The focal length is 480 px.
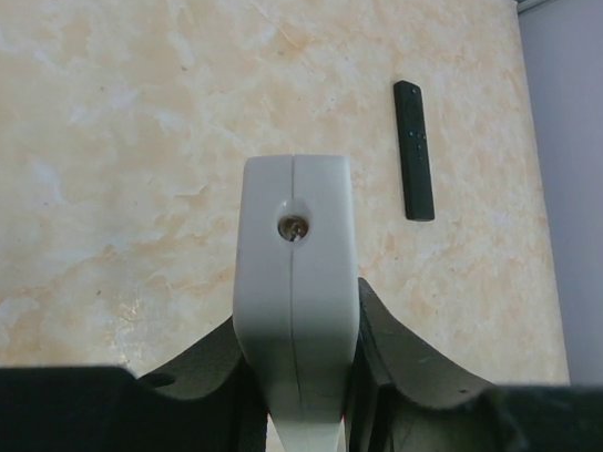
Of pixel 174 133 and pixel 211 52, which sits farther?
pixel 211 52

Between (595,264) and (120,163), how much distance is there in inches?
29.55

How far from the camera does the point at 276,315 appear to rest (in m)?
0.08

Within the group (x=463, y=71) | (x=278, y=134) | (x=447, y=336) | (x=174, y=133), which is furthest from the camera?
(x=463, y=71)

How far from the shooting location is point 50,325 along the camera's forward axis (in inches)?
10.17

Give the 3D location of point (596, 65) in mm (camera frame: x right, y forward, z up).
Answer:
(485, 766, 263)

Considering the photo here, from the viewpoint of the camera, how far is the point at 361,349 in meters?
0.10

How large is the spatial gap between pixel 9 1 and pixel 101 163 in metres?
0.10

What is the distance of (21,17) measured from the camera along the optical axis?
27.1cm

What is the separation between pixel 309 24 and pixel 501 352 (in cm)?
44.9

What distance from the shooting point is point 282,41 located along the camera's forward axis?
41.0cm

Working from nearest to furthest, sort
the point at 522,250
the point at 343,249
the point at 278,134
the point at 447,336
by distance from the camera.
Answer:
the point at 343,249 < the point at 278,134 < the point at 447,336 < the point at 522,250

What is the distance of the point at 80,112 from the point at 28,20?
0.06 metres

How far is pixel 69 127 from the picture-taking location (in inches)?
11.03

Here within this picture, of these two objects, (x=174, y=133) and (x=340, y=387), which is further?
(x=174, y=133)

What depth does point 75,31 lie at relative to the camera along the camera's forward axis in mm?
291

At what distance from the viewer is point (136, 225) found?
0.982ft

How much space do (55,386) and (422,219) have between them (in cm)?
48.9

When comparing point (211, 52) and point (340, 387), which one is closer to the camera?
point (340, 387)

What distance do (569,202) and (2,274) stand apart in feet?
2.66

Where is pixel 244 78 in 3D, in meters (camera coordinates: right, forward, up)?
(-0.044, 0.375, 0.115)

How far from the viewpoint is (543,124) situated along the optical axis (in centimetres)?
81.2

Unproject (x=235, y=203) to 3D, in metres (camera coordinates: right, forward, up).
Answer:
(-0.048, 0.352, 0.017)
